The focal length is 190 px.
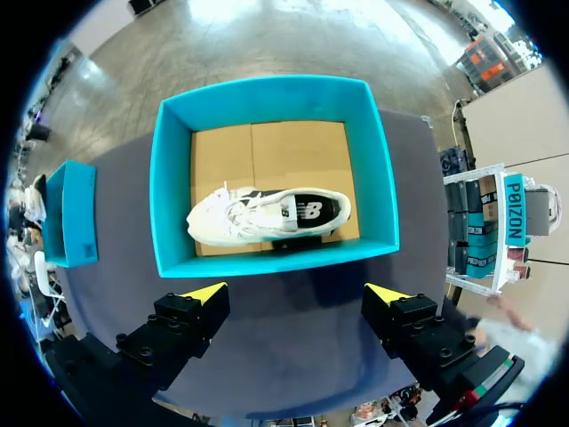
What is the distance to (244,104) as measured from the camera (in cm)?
29.8

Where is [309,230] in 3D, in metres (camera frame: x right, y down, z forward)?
(0.019, 0.018, 0.284)

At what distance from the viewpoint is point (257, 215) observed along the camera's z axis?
28.2 centimetres

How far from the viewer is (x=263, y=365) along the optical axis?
0.371 metres

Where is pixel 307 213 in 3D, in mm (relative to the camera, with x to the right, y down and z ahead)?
(18, -10, 334)

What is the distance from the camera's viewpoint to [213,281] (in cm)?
36.4

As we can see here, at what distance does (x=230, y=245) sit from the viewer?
300 millimetres

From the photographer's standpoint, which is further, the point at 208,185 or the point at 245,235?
the point at 208,185

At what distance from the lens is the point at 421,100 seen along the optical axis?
4.449 ft

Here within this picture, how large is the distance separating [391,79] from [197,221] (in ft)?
6.799

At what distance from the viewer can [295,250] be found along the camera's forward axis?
337mm

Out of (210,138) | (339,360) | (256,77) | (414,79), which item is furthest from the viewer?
(414,79)

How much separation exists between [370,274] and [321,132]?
1.126 feet

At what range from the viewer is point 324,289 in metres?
0.387

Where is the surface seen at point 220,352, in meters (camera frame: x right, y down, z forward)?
(-0.195, 0.343, 0.360)

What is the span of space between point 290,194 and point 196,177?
0.227 m

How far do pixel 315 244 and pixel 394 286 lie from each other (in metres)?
0.241

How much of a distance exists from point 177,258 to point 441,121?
7.823ft

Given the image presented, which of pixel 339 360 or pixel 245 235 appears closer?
pixel 245 235

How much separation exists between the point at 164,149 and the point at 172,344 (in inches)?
12.49

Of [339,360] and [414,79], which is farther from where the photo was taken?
[414,79]

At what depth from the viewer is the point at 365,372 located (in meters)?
0.399

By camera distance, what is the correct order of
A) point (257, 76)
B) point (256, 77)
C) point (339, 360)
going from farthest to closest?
1. point (257, 76)
2. point (339, 360)
3. point (256, 77)
